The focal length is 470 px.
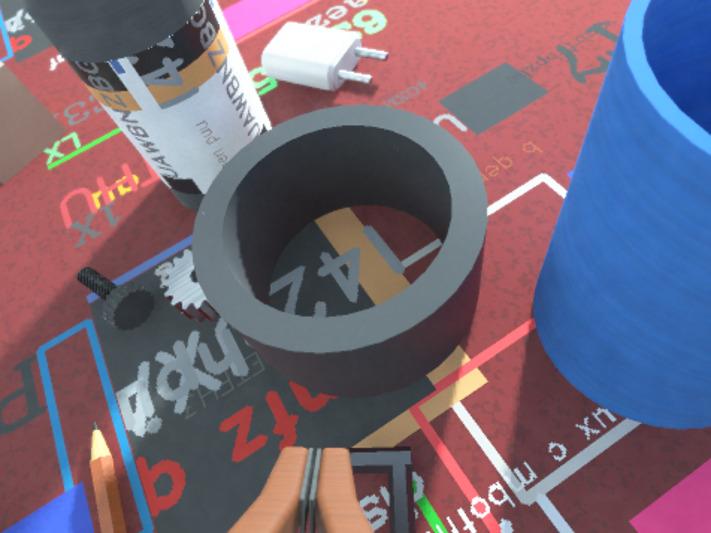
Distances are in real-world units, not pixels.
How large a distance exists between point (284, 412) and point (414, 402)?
0.156 feet

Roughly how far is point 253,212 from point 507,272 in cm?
10.1

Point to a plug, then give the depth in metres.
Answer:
[317, 57], 0.243 metres

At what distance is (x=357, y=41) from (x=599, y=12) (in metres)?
0.128

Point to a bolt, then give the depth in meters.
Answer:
(120, 302), 0.185 meters

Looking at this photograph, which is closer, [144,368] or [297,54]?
[144,368]

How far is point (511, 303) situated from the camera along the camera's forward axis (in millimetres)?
176

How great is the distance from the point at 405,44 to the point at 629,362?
0.211 meters

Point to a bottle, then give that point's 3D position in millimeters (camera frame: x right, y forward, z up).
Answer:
[156, 70], at (-68, 159, 67)

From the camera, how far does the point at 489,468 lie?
0.150 m

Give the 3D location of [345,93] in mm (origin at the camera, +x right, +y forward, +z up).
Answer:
(-5, 252, 93)

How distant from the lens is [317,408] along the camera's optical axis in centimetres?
16.9

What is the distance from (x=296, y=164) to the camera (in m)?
0.182

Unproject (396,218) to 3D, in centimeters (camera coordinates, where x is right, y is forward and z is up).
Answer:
(1.8, 20.5, 2.1)

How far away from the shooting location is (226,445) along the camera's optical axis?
0.168 meters

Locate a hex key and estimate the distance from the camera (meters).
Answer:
(398, 490), 0.145 meters

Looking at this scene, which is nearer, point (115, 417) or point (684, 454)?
point (684, 454)

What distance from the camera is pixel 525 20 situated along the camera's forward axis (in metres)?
0.255

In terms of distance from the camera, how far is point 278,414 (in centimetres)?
17.1

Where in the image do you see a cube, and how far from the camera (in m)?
[5, 120], 0.251 m

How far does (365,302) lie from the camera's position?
0.187 m

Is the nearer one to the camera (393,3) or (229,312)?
(229,312)
